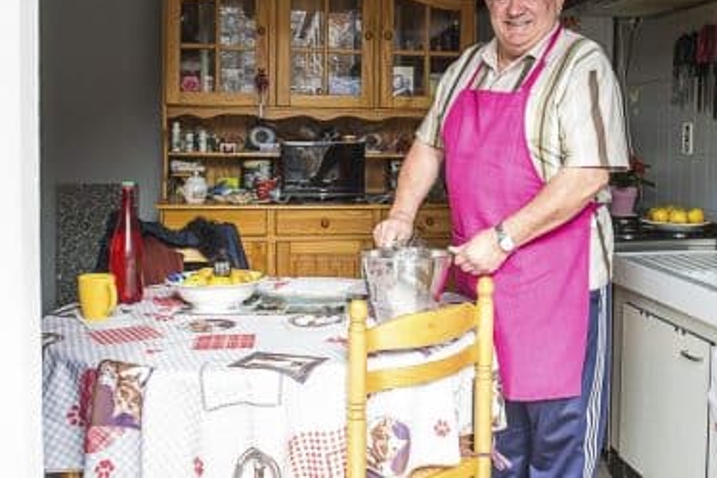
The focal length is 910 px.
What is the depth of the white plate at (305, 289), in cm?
220.7
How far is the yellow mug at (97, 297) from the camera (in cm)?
192.6
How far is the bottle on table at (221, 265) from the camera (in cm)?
212.7
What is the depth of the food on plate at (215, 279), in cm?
209.8
